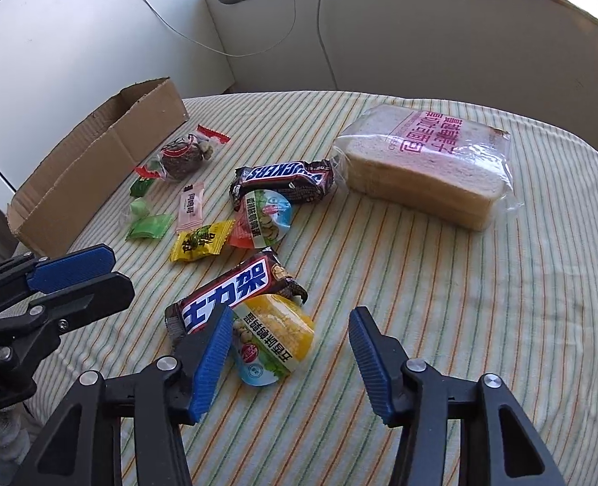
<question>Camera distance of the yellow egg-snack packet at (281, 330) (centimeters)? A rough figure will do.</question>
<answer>12 centimeters.</answer>
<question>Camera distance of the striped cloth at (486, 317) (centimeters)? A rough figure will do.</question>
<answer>11 centimeters.</answer>
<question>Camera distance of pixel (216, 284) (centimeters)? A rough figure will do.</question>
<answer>14 centimeters.</answer>
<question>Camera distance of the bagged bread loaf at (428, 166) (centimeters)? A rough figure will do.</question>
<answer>13 centimeters.</answer>
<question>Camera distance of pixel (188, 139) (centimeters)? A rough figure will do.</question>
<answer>22 centimeters.</answer>
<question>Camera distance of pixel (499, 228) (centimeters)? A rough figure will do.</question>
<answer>14 centimeters.</answer>
